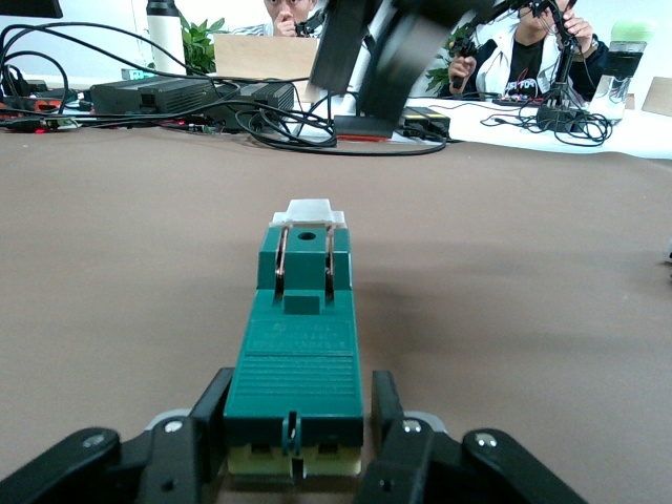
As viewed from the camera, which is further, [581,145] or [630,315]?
[581,145]

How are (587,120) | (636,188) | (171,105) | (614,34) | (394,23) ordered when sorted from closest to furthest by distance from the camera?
(394,23) → (636,188) → (171,105) → (587,120) → (614,34)

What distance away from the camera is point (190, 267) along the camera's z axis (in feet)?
0.839

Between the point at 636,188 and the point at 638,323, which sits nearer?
the point at 638,323

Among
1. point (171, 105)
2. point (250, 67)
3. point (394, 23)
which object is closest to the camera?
point (394, 23)

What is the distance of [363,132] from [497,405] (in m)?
0.521

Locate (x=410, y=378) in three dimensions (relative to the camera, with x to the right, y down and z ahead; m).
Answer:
(0.031, 0.053, 0.177)

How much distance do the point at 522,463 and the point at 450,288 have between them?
0.152 meters

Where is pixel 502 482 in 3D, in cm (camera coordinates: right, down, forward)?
(3.7, 5.2, 9.2)

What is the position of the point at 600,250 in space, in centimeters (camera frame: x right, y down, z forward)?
(19.5, -0.5, 30.2)

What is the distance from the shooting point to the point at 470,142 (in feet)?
2.035

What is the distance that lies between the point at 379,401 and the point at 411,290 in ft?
0.375

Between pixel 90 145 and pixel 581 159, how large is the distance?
65.2 cm

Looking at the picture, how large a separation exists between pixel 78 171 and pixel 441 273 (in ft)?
1.261

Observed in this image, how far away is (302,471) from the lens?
131 mm

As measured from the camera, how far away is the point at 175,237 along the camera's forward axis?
292 mm

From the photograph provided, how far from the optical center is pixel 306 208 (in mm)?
217

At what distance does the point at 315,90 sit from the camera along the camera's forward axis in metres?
0.230

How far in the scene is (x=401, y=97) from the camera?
19.6 cm

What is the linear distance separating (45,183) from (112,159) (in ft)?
0.306

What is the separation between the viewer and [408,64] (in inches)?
7.32

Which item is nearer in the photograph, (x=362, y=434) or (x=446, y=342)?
(x=362, y=434)

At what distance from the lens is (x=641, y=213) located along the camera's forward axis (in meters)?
0.376
